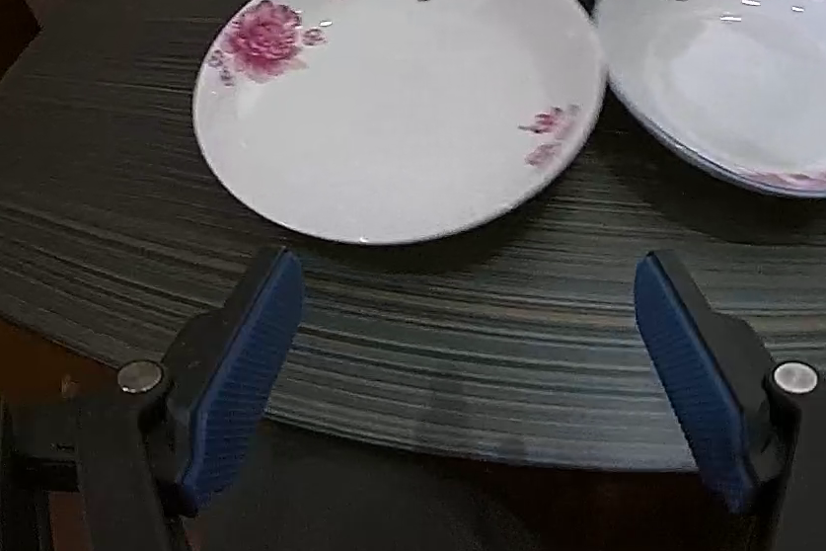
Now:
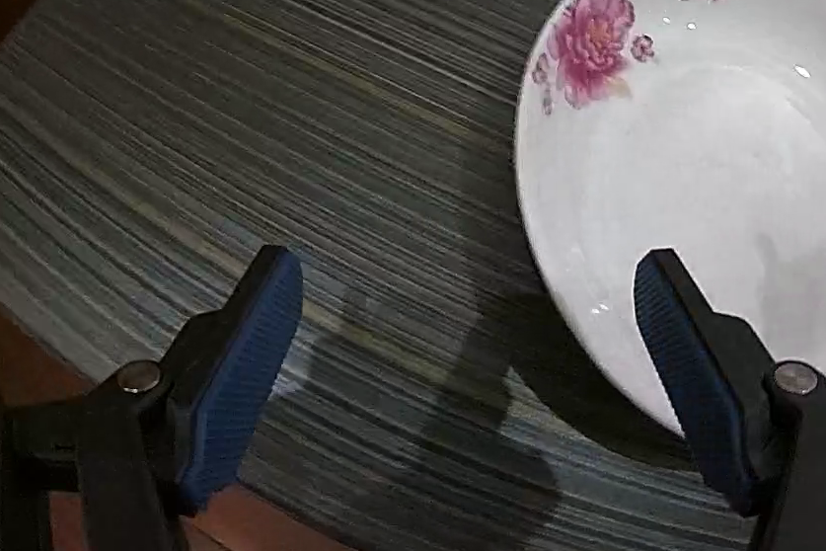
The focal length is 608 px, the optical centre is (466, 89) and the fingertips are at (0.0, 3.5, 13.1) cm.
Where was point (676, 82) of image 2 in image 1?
[344, 49]
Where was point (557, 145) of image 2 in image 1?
[241, 107]
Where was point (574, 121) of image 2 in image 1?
[255, 90]
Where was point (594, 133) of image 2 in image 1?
[277, 95]
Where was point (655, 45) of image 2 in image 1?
[323, 33]
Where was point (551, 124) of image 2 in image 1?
[231, 94]
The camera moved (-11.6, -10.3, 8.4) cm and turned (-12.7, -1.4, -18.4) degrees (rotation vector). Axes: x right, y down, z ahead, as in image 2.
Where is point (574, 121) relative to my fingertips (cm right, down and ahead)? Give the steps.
Match in image 1: (255, 90)
Lens distortion: small
Corrected for the turn = (255, 90) rotated by (12.7, 1.4, 18.4) degrees = (297, -111)
Parallax in x = 297 − 574 = -277 px
Pixels from centre = 297 − 466 = -169 px
Depth = (focal length × move right − pixels from centre × move ahead) ÷ parallax = (608 × (-11.6) − (-169) × 8.4) ÷ (-277) = (-7052.8 − (-1419.6)) ÷ (-277) = -5633.2 ÷ (-277) = 20.3 cm
Right of the camera = (x − centre x) × depth ÷ focal length = (574 − 466) × 20.3 ÷ 608 = 3.6 cm
Down from the camera = (y − centre y) × depth ÷ focal length = (121 − 89) × 20.3 ÷ 608 = 1.1 cm
Offset = (right, down, depth) − fingertips = (3.6, 1.1, 20.3) − (0.0, 3.5, 13.1) = (3.6, -2.4, 7.2) cm
Is that point where the fingertips would close? no
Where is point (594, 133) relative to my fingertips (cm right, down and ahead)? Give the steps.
Match in image 1: (277, 95)
Lens distortion: small
Corrected for the turn = (277, 95) rotated by (12.7, 1.4, 18.4) degrees = (317, -99)
Parallax in x = 317 − 594 = -277 px
Pixels from centre = 317 − 466 = -149 px
Depth = (focal length × move right − pixels from centre × move ahead) ÷ parallax = (608 × (-11.6) − (-149) × 8.4) ÷ (-277) = (-7052.8 − (-1251.6)) ÷ (-277) = -5801.2 ÷ (-277) = 20.9 cm
Right of the camera = (x − centre x) × depth ÷ focal length = (594 − 466) × 20.9 ÷ 608 = 4.4 cm
Down from the camera = (y − centre y) × depth ÷ focal length = (133 − 89) × 20.9 ÷ 608 = 1.5 cm
Offset = (right, down, depth) − fingertips = (4.4, 1.5, 20.9) − (0.0, 3.5, 13.1) = (4.4, -2.0, 7.8) cm
Is that point where the fingertips would close? no
